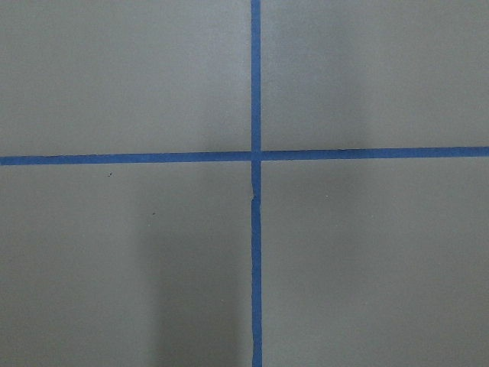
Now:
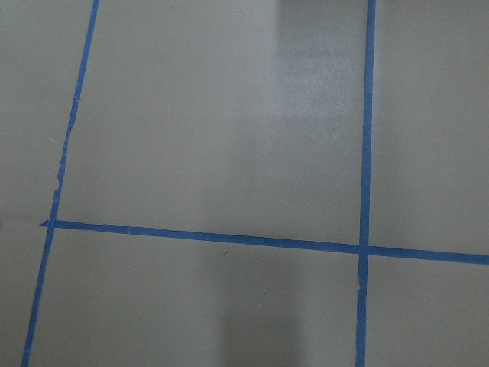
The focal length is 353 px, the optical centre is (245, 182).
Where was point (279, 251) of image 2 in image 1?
[167, 166]
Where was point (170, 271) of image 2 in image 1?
[50, 200]
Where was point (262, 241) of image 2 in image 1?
[148, 158]
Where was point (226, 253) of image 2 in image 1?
[110, 175]
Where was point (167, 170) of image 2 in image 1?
[37, 90]
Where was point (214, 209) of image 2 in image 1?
[93, 127]
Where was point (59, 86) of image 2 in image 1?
out of view
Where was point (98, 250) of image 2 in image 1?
out of view
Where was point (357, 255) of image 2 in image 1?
[249, 162]
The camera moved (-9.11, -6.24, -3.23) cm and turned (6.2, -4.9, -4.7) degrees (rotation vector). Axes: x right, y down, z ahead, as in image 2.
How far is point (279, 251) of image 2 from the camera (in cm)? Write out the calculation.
In image 1: (167, 166)
Lens distortion: small
Without the rotation = (167, 166) rotated by (-6.2, 4.9, 4.7) degrees = (198, 199)
Shift in x = 198 − 279 = -81 px
Pixels from centre = 198 − 245 = -47 px
Depth = (focal length × move right − pixels from centre × move ahead) ÷ shift = (353 × (-9.11) − (-47) × (-3.23)) ÷ (-81) = (-3215.83 − 151.81) ÷ (-81) = -3367.64 ÷ (-81) = 41.6 cm
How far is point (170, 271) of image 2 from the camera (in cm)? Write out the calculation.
In image 1: (50, 200)
Lens distortion: small
Without the rotation = (50, 200) rotated by (-6.2, 4.9, 4.7) degrees = (84, 223)
Shift in x = 84 − 170 = -86 px
Pixels from centre = 84 − 245 = -161 px
Depth = (focal length × move right − pixels from centre × move ahead) ÷ shift = (353 × (-9.11) − (-161) × (-3.23)) ÷ (-86) = (-3215.83 − 520.03) ÷ (-86) = -3735.86 ÷ (-86) = 43.4 cm
